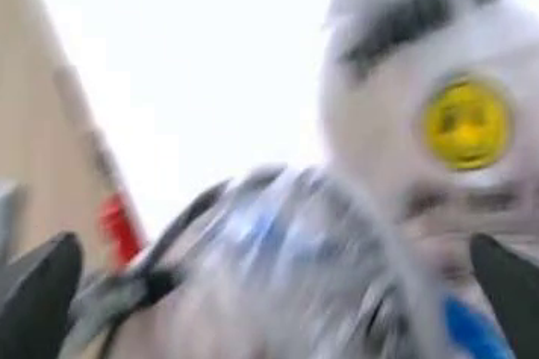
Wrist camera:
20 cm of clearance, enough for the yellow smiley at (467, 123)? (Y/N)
Y.

